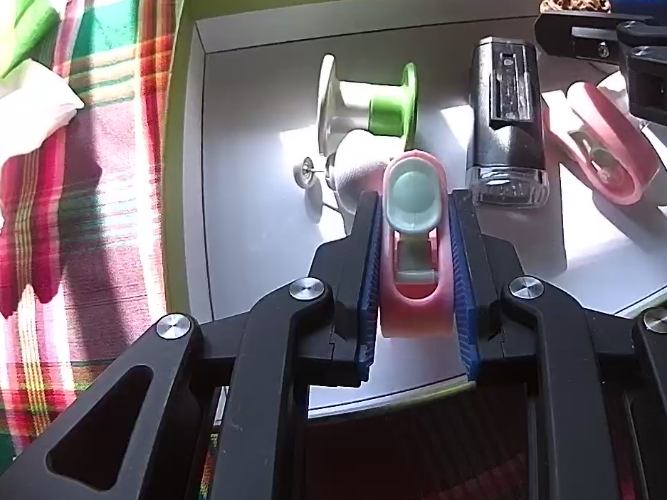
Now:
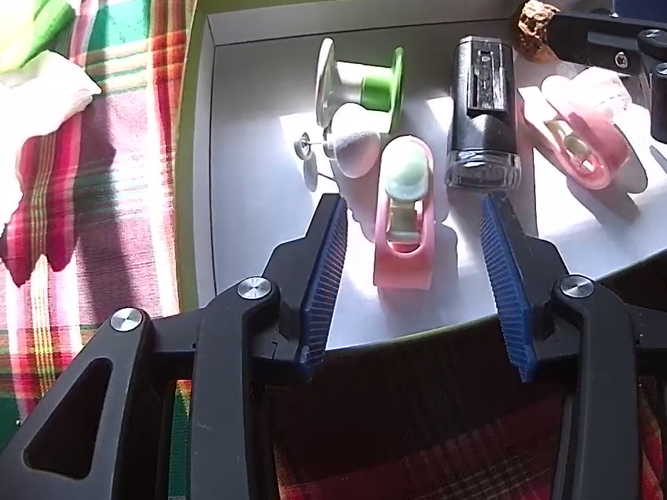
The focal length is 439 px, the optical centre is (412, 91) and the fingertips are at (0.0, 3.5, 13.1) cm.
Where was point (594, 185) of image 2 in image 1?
[624, 201]
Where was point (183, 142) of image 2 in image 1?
[171, 161]
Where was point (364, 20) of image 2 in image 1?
[371, 22]
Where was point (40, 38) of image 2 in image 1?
[22, 45]
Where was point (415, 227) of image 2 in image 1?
[430, 263]
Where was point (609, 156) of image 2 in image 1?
[639, 168]
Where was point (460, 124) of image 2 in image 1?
[481, 137]
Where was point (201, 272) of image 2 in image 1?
[195, 306]
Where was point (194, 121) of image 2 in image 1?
[183, 137]
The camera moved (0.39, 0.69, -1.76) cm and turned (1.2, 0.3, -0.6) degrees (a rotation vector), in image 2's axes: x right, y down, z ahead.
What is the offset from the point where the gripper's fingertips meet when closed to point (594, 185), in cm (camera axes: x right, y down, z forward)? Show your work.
Same point in image 1: (624, 201)
Lens distortion: too large to triangulate
Depth by eye ≈ 16.3 cm
Right of the camera ≈ 7.3 cm
Down from the camera ≈ 3.8 cm
From the fingertips = (right, down, depth) − fingertips = (7.3, 3.8, 16.3) − (0.0, 3.5, 13.1) = (7.3, 0.3, 3.2) cm
Is that point where the fingertips would close? no
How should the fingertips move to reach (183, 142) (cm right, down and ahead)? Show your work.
Same point in image 1: (171, 161)
Lens distortion: too large to triangulate
Depth by eye ≈ 12.4 cm
Right of the camera ≈ -7.2 cm
Down from the camera ≈ 1.6 cm
From the fingertips = (right, down, depth) − fingertips = (-7.2, 1.6, 12.4) − (0.0, 3.5, 13.1) = (-7.2, -1.9, -0.7) cm
Is that point where the fingertips would close? no
